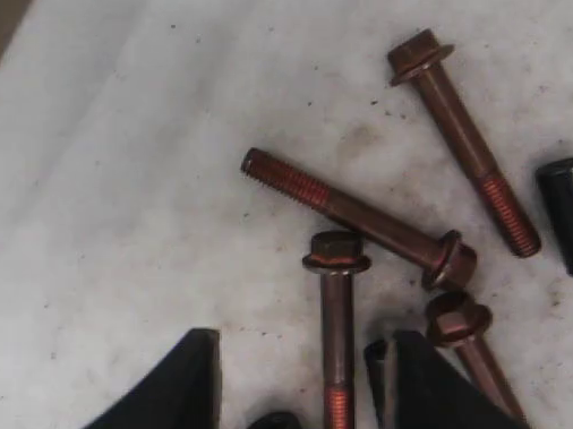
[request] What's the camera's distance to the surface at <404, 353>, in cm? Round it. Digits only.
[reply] 10
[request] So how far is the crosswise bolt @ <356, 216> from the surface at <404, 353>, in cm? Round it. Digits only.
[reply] 7
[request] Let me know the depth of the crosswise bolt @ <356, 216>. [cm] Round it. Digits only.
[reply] 16
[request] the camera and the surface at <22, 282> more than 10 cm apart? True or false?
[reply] True.
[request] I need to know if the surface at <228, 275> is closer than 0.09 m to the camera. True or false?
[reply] False.
